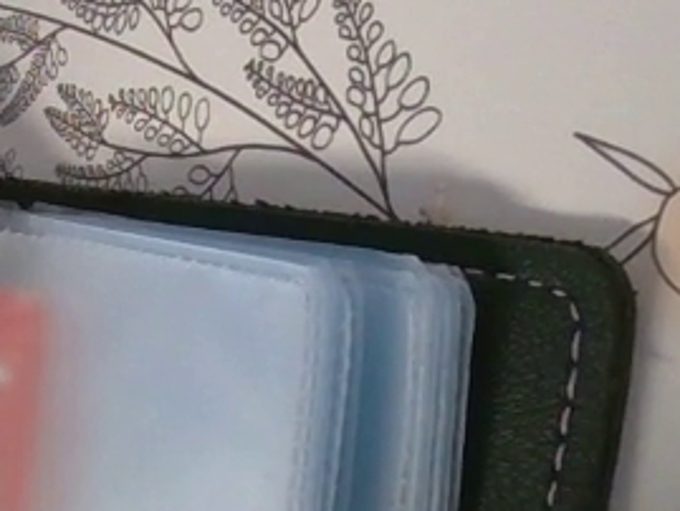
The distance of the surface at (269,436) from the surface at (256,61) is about 1.6in.
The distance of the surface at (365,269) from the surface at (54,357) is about 1.6in.
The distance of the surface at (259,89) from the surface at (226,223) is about 0.5in.
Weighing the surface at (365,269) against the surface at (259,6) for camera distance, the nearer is the surface at (365,269).
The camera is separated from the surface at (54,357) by 4.5in.
